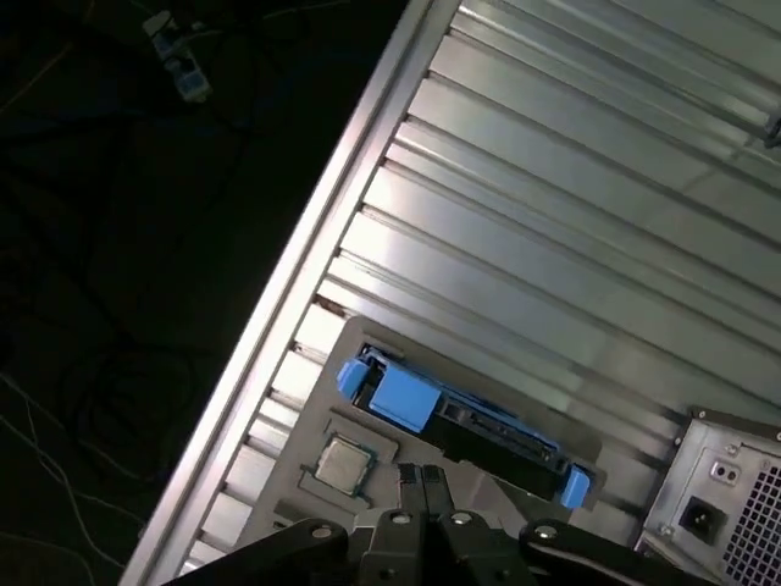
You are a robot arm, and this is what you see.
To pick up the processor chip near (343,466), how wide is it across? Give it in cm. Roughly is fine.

4 cm.

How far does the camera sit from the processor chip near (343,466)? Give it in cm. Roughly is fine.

35 cm.

